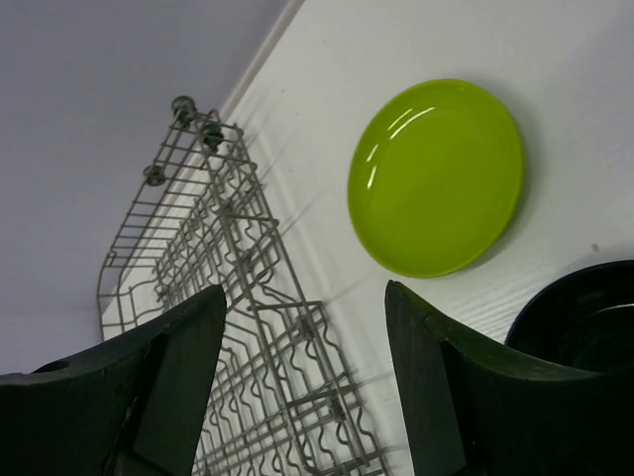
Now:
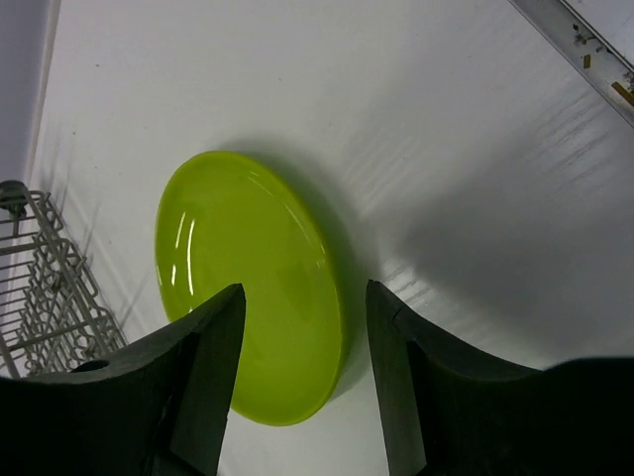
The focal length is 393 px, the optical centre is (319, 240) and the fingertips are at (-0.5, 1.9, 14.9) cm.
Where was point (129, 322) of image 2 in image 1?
[288, 234]
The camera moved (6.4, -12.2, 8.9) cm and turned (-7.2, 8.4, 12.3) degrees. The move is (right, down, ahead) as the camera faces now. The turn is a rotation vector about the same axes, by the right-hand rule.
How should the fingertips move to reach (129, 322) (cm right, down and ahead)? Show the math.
Match in image 1: (288, 234)
Lens distortion: small
With the camera's turn undone = (288, 234) rotated by (7.2, -8.4, -12.3) degrees = (223, 197)
Shift in y = 197 - 322 = -125 px
Pixels from centre = 197 - 240 = -43 px
Depth = (focal length * move down - pixels from centre * move ahead) / shift = (393 * (-12.2) - (-43) * 8.9) / (-125) = (-4794.6 - (-382.7)) / (-125) = -4411.9 / (-125) = 35.3 cm
Right of the camera = (x - centre x) * depth / focal length = (129 - 319) * 35.3 / 393 = -17.1 cm
Down from the camera = (y - centre y) * depth / focal length = (322 - 240) * 35.3 / 393 = 7.4 cm
Offset = (right, down, depth) - fingertips = (-17.1, 7.4, 35.3) - (-0.5, 1.9, 14.9) = (-16.6, 5.5, 20.4) cm
Between the fingers? no
